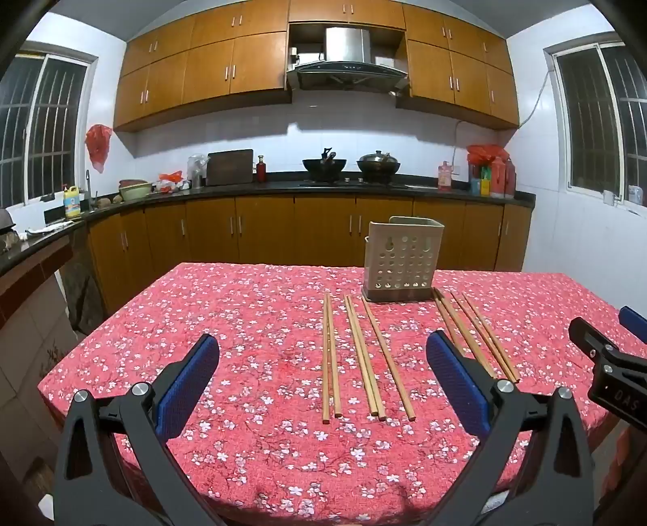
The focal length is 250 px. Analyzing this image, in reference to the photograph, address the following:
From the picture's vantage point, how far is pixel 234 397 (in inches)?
8.96

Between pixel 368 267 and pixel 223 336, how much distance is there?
10.35 inches

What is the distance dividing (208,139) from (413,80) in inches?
69.22

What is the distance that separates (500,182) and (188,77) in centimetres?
266.9

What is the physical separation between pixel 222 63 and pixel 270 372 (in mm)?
2038

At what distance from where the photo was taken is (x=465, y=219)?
1.548m

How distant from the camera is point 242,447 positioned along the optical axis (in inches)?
6.71

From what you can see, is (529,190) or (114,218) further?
(529,190)

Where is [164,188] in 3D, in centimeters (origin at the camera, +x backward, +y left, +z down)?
(-177.4, 136.4, -64.1)

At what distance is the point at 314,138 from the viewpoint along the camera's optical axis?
1881 millimetres

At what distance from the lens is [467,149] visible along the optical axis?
1.891 m

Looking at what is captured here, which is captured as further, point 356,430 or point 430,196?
point 430,196

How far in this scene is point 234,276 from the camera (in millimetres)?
525

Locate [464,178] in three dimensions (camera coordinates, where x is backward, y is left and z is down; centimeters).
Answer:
(-198.5, -133.8, -79.6)

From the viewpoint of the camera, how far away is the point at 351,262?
5.372 feet

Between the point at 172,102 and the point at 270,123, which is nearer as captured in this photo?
the point at 172,102

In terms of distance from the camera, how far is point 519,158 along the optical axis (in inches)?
62.39

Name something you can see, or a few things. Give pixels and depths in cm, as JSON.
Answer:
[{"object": "red floral tablecloth", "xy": [250, 323], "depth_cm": 36.5}, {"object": "beige perforated utensil holder", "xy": [402, 259], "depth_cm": 41.3}]
